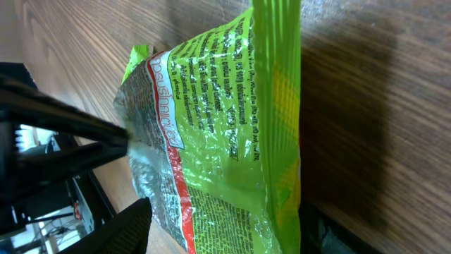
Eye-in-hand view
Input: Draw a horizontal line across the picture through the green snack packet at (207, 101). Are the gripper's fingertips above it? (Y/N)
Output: N
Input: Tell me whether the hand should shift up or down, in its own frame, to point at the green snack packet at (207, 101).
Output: up
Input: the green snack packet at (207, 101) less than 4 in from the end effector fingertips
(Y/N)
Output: Y
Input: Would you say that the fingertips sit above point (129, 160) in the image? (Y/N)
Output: N
